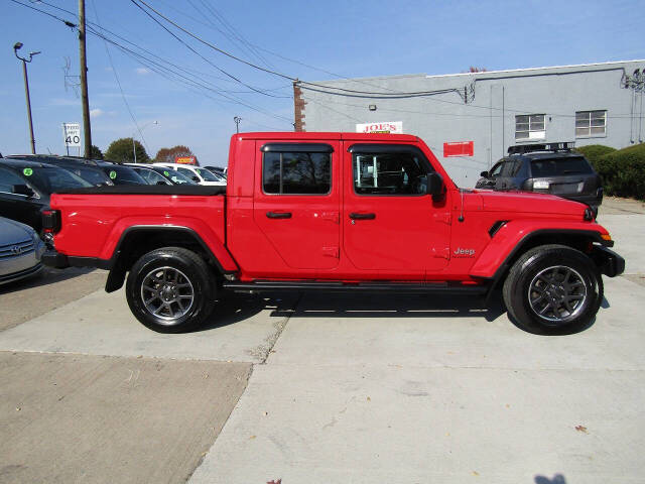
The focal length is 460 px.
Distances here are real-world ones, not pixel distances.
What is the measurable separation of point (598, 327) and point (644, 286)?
6.79 ft

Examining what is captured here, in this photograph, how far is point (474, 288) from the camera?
14.3 ft

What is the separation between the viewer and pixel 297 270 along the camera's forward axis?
175 inches

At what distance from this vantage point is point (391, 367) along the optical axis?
3.75 m

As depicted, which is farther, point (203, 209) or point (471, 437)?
point (203, 209)

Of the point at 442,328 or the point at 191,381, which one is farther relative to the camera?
the point at 442,328

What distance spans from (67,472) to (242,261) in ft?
7.56

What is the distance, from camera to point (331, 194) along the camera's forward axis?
172 inches

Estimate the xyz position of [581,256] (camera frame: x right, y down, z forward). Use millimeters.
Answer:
(2423, 137, 4277)

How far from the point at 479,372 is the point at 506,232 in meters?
1.40

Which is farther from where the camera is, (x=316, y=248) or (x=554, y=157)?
(x=554, y=157)

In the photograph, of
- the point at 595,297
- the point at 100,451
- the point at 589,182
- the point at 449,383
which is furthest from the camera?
the point at 589,182

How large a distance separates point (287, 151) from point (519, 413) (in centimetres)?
296

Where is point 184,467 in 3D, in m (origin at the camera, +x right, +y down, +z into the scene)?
(-0.77, 1.26, 2.56)

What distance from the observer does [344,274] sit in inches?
175

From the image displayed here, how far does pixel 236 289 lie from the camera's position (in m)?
4.47

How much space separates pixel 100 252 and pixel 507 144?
74.5 feet

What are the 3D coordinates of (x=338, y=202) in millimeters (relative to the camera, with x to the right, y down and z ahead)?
(149, -380, 4355)

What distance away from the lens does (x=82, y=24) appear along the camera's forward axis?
17656 mm

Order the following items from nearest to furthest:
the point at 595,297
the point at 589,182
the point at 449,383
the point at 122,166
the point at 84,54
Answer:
the point at 449,383
the point at 595,297
the point at 589,182
the point at 122,166
the point at 84,54

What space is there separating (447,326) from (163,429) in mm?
2912

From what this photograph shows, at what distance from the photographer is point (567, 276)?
431cm

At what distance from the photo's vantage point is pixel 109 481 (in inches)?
96.2
